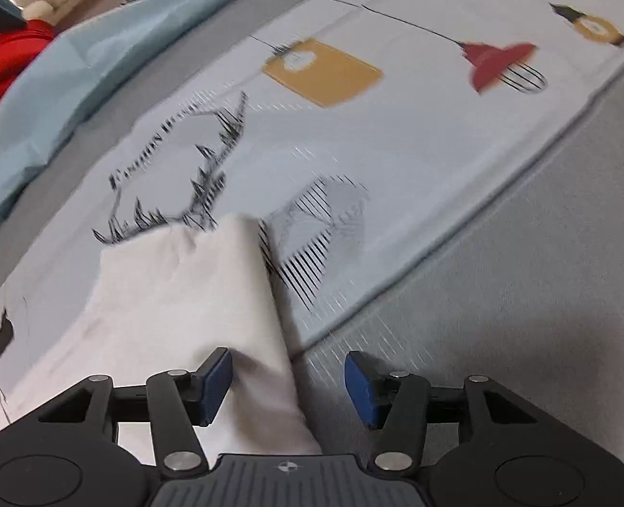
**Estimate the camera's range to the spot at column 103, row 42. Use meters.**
Approximately 0.407 m.

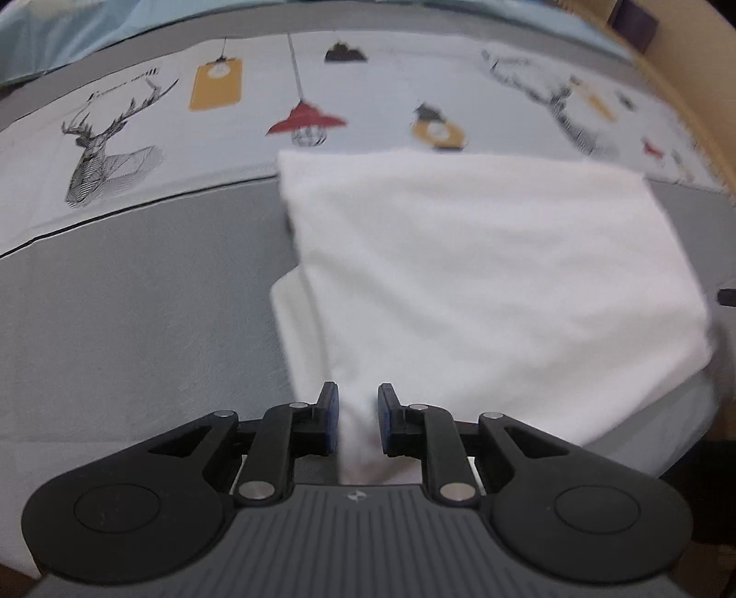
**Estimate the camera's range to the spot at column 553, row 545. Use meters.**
Approximately 0.041 m.

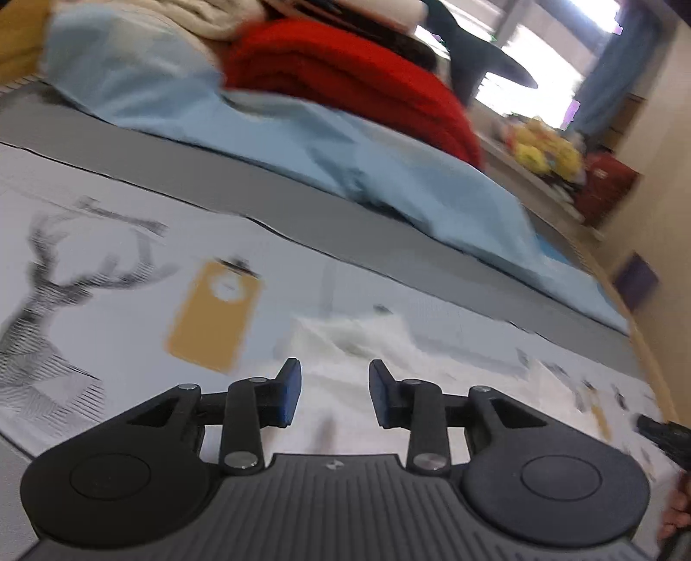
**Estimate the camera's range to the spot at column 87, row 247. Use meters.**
Approximately 0.252 m.

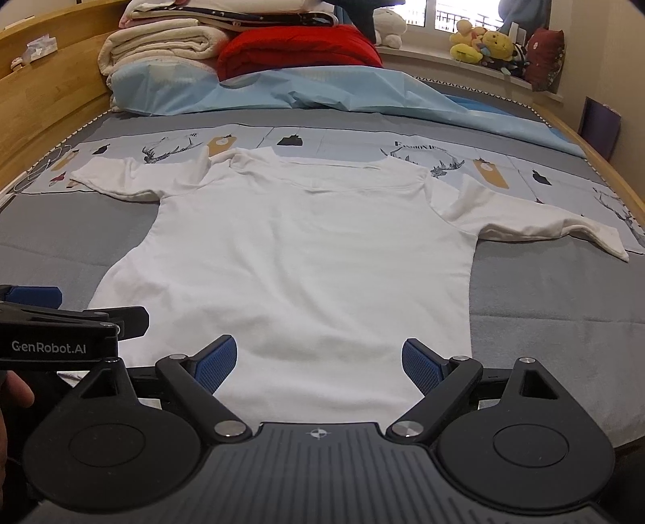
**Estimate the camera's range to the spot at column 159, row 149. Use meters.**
Approximately 0.658 m.

